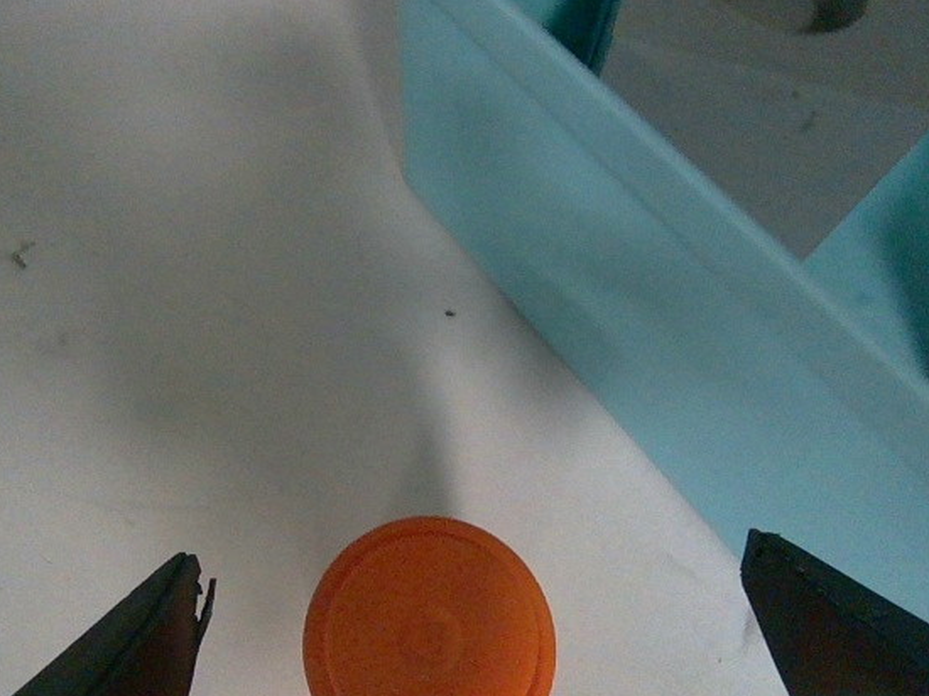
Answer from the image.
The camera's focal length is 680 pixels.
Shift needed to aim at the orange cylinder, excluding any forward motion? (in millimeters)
1 mm left / 24 mm down

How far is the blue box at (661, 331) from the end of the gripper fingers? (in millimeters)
107 mm

